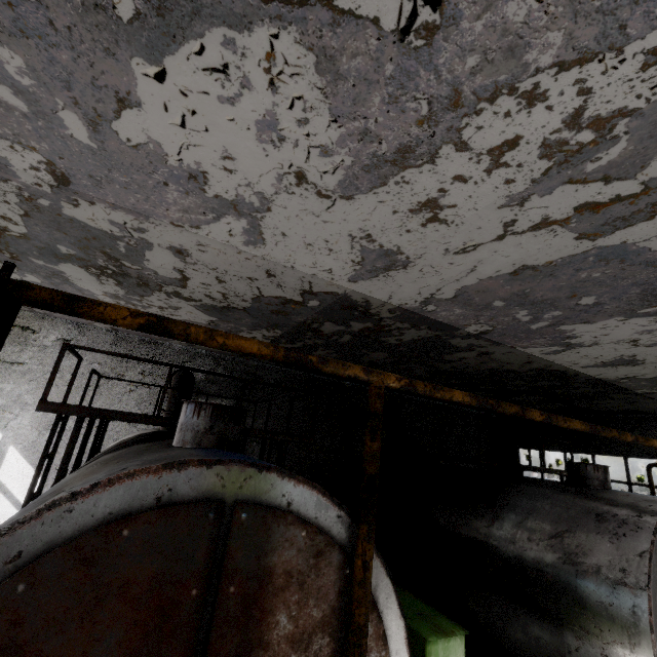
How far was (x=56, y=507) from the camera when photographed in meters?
1.92

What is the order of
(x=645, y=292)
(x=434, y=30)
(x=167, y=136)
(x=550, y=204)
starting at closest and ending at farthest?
(x=434, y=30) < (x=167, y=136) < (x=550, y=204) < (x=645, y=292)

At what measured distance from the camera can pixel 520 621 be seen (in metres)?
5.75

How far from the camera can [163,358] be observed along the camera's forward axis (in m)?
12.9

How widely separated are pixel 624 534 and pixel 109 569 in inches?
276

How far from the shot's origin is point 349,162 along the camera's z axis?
145 inches

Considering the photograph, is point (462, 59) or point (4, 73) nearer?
point (462, 59)

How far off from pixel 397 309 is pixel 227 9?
5724mm

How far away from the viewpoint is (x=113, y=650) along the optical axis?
186cm

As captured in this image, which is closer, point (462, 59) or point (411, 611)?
point (462, 59)

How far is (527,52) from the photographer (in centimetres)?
250

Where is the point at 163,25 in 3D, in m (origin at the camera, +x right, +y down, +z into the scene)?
(-1.31, -2.42, 2.62)

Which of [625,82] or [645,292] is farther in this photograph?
[645,292]

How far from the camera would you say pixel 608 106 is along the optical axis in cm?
279

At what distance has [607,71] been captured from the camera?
2549mm

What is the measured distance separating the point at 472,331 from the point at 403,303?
2245 mm

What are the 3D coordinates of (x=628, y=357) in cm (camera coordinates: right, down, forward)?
(770, 75, 842)

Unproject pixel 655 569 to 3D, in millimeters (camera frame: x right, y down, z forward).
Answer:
(4712, 3469, 4734)

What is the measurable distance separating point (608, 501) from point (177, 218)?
347 inches

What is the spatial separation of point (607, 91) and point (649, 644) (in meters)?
6.62

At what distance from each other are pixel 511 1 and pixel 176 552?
14.0 feet

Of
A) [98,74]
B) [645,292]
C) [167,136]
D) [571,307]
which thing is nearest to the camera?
[98,74]

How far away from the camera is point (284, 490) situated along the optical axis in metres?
2.55
